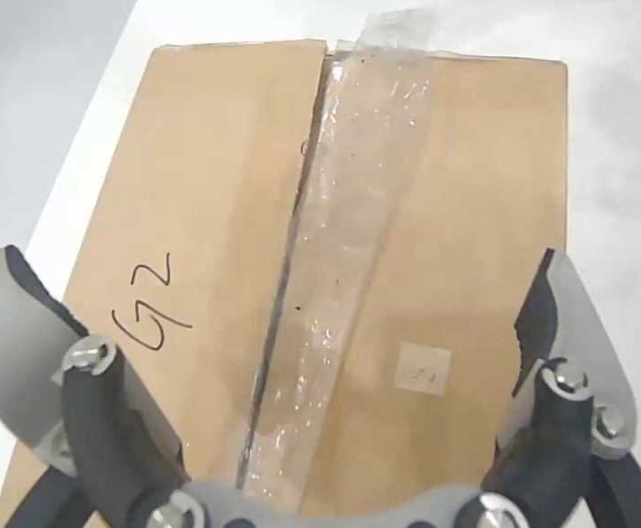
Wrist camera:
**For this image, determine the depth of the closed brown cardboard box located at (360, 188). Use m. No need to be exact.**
0.20

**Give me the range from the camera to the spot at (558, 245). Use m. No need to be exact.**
0.18

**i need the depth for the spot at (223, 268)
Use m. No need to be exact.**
0.21

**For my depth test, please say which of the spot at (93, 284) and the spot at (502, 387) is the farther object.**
spot at (93, 284)

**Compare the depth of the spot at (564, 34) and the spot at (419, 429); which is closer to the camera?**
spot at (419, 429)

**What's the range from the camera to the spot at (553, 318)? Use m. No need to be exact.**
0.10

